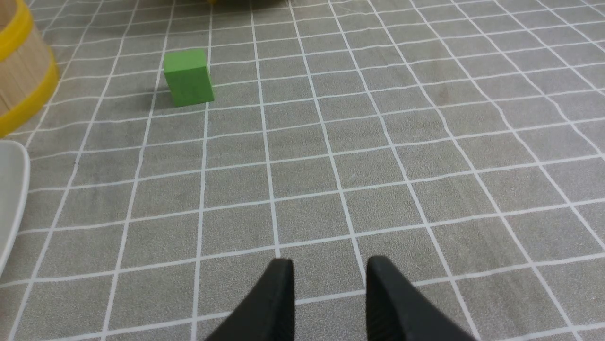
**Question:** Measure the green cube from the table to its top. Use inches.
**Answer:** 1.4

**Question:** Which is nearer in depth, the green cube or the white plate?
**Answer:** white plate

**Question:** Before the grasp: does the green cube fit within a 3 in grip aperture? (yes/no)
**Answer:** Yes.

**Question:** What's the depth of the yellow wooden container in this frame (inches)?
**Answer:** 14.9

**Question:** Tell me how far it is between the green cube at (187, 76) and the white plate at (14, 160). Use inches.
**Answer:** 5.6

